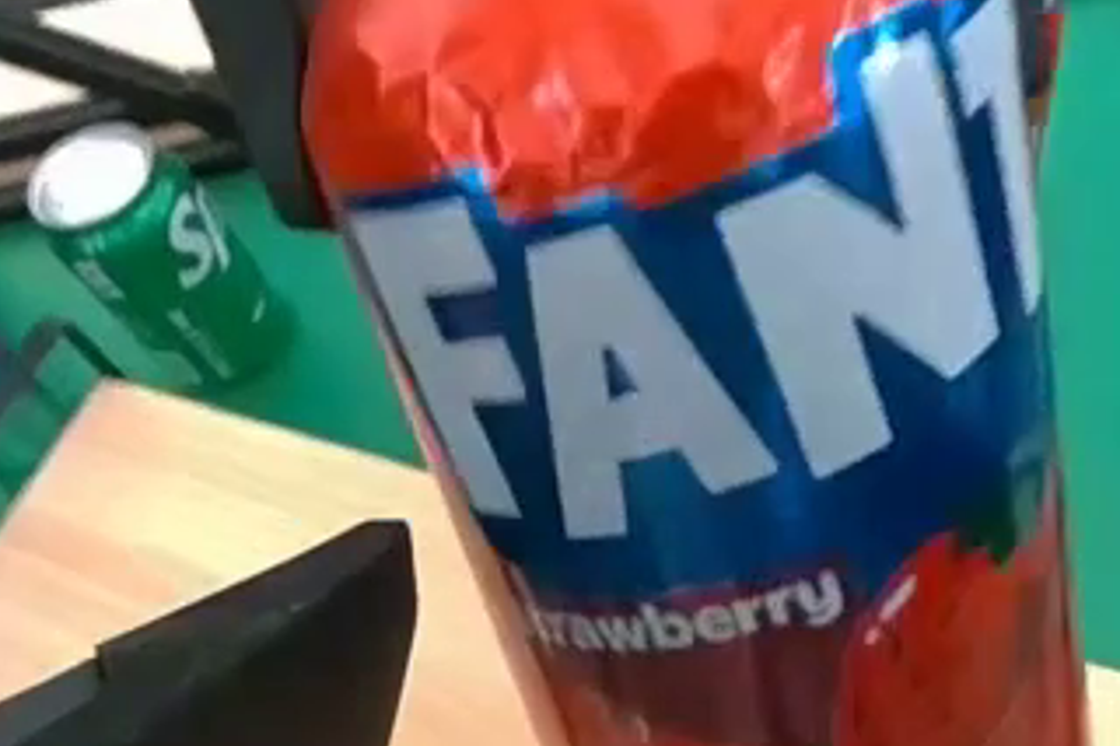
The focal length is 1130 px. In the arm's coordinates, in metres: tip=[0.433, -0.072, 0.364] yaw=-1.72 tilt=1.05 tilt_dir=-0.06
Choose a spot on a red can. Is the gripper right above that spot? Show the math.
Red can: at (666, 103)
Where the gripper would land: (806, 561)
Offset right in the picture: about -0.006 m
Offset up in the picture: about 0.014 m
Picture right, in the arm's axes = (cos(yaw), sin(yaw)) = (cos(-1.72), sin(-1.72)) = (-0.149, -0.989)
Picture up, in the arm's axes = (-sin(yaw), cos(yaw)) = (0.989, -0.149)
Move = offset right * picture right + offset up * picture up = -0.006 * (-0.149, -0.989) + 0.014 * (0.989, -0.149) = (0.015, 0.004) m
New position = tip + move = (0.433, -0.072) + (0.015, 0.004) = (0.448, -0.068) m
Length of the move = sqrt(0.015^2 + 0.004^2) = 0.016 m
Lined up (within 0.02 m)? 0.016 < 0.02, so yes
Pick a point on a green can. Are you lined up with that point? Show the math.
Green can: at (145, 243)
Where the gripper would land: (806, 561)
Offset right in the picture: about -0.273 m
Offset up in the picture: about 0.280 m
Picture right, in the arm's axes = (cos(yaw), sin(yaw)) = (cos(-1.72), sin(-1.72)) = (-0.149, -0.989)
Picture up, in the arm's axes = (-sin(yaw), cos(yaw)) = (0.989, -0.149)
Move = offset right * picture right + offset up * picture up = -0.273 * (-0.149, -0.989) + 0.280 * (0.989, -0.149) = (0.318, 0.228) m
New position = tip + move = (0.433, -0.072) + (0.318, 0.228) = (0.751, 0.156) m
Length of the move = sqrt(0.318^2 + 0.228^2) = 0.391 m
Lined up (within 0.02 m)? 0.391 >= 0.02, so no
